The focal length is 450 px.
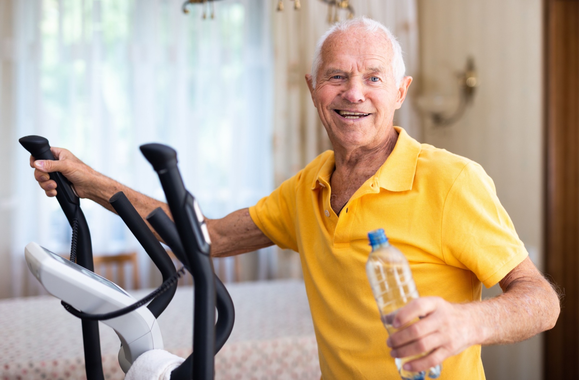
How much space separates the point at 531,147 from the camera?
8.06 ft

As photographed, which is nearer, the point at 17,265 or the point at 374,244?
the point at 374,244

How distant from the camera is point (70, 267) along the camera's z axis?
0.72 m

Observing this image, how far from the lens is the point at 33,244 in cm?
75

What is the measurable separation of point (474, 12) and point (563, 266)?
1680 mm

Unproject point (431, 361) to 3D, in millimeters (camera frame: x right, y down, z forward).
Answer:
(198, 240, 637)

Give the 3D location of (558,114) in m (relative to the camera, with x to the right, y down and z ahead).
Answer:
(1.34, -0.38, 2.27)

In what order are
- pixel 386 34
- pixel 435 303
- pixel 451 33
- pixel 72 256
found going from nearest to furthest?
1. pixel 435 303
2. pixel 72 256
3. pixel 386 34
4. pixel 451 33

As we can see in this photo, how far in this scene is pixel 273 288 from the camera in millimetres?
2742

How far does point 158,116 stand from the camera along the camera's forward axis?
11.4ft

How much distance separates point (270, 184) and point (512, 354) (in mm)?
2012

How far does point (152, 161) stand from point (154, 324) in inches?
14.8

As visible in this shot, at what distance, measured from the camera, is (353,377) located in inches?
39.9

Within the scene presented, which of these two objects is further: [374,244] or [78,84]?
[78,84]

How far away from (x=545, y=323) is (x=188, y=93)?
3.12 m

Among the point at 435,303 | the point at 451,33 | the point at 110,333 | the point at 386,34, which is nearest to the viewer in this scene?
the point at 435,303

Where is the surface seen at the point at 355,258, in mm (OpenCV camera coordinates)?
(146, 153, 1014)

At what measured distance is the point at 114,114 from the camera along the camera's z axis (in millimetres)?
3426

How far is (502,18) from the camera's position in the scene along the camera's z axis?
105 inches

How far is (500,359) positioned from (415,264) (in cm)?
217

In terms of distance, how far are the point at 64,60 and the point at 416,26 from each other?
273cm

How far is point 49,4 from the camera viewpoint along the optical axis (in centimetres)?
334

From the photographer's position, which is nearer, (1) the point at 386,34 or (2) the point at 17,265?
(1) the point at 386,34
